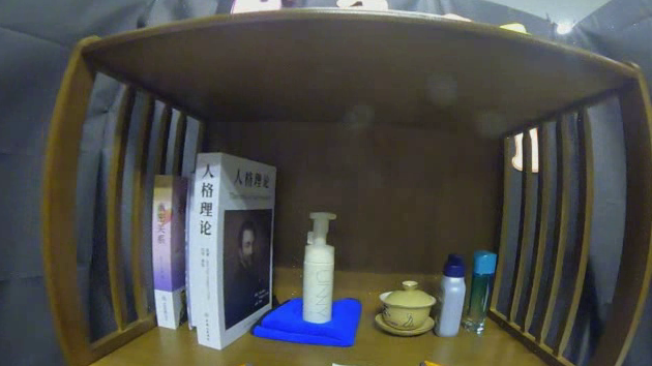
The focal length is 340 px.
depth check: the white pump bottle @ 317,270 beyond the surface at 433,67? (Y/N)
=> Y
What's the z-distance of the wooden cabinet @ 68,254 from the camera in inches?
=> 9.7 inches
Hey, which is nearer the camera, the surface at 403,212 or the folded blue cloth @ 284,323?
=> the folded blue cloth @ 284,323
Next: the surface at 566,46 or the surface at 520,204, which is closer to the camera?
=> the surface at 566,46
